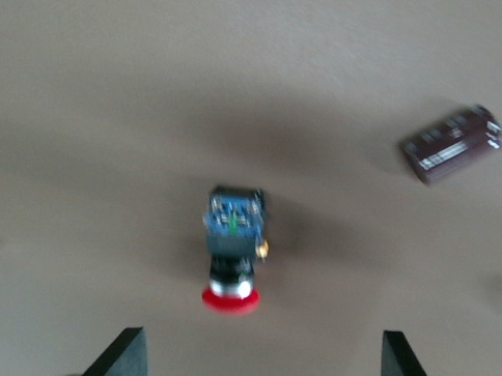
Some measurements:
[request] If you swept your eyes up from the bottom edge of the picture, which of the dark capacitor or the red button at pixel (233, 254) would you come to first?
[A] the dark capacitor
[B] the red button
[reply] [B] the red button
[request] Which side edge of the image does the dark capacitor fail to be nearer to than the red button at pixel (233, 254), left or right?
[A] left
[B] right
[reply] [A] left
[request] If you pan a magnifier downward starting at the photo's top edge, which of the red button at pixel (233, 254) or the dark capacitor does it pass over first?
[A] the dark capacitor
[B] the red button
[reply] [A] the dark capacitor
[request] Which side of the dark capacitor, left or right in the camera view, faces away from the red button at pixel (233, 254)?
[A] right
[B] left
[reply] [A] right
